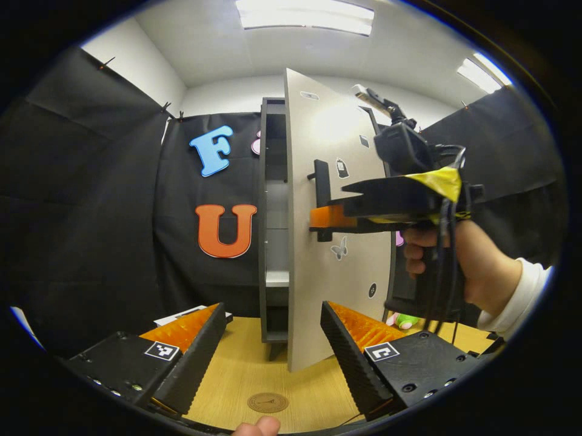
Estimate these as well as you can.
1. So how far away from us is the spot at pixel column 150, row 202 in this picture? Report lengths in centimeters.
Roughly 77.1 centimeters.
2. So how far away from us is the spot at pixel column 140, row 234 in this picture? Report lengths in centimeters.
Roughly 69.5 centimeters from the viewpoint.
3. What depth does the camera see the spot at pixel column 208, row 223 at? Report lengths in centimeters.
Roughly 85.2 centimeters.
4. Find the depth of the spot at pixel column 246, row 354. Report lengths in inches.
Around 19.0 inches.
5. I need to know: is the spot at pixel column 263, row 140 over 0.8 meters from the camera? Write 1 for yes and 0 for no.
0
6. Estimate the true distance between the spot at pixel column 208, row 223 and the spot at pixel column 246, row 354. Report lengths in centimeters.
66.3 centimeters or so.
